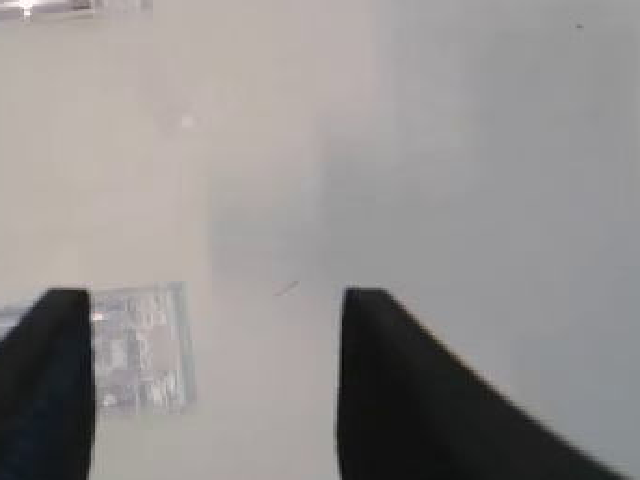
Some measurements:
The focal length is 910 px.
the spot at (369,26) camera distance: 278 mm
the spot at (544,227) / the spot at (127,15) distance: 144 mm
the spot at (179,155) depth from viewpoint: 281 mm
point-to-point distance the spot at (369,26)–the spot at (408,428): 205 mm
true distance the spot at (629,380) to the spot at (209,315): 130 mm
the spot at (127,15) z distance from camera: 274 mm
